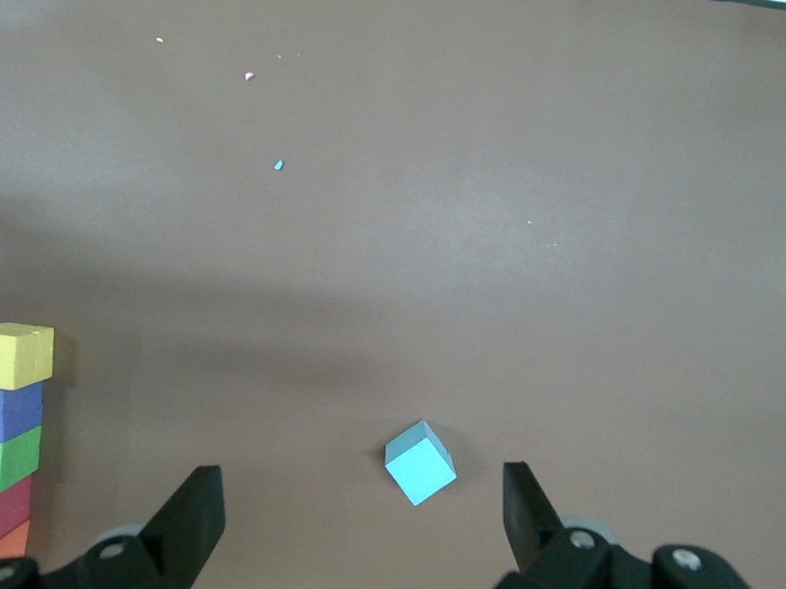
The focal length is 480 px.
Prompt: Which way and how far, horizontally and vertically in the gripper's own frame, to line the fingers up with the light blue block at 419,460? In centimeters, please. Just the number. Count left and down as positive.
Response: -4.0, 16.4

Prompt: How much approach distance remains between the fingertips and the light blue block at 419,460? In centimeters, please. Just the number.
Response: 34.7

